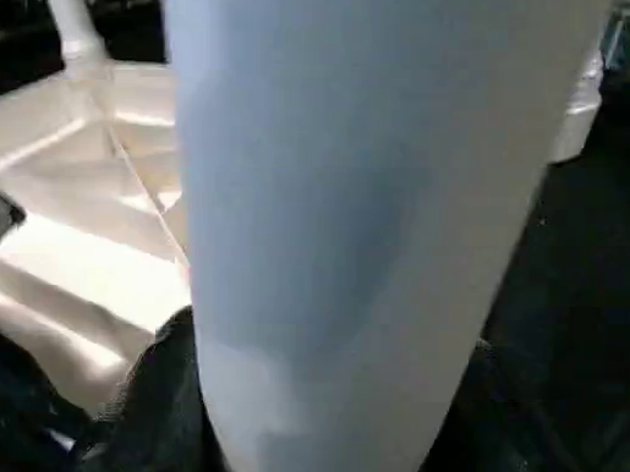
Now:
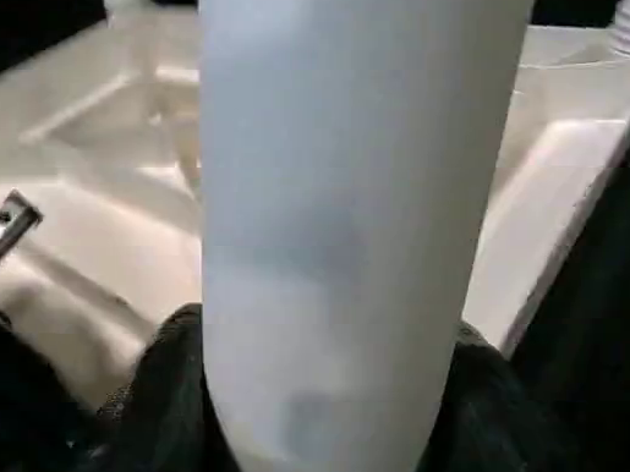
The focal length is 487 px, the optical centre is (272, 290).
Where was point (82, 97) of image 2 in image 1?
[42, 136]
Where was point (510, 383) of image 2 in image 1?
on the gripper
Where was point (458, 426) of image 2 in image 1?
on the gripper
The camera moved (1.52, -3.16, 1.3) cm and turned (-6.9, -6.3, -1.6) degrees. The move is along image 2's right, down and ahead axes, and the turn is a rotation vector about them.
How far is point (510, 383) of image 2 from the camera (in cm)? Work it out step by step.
In image 1: it moves with the camera, so can't triangulate
Depth ~ 6.8 cm
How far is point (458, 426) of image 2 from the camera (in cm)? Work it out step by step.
In image 1: it moves with the camera, so can't triangulate
Depth ~ 6.7 cm
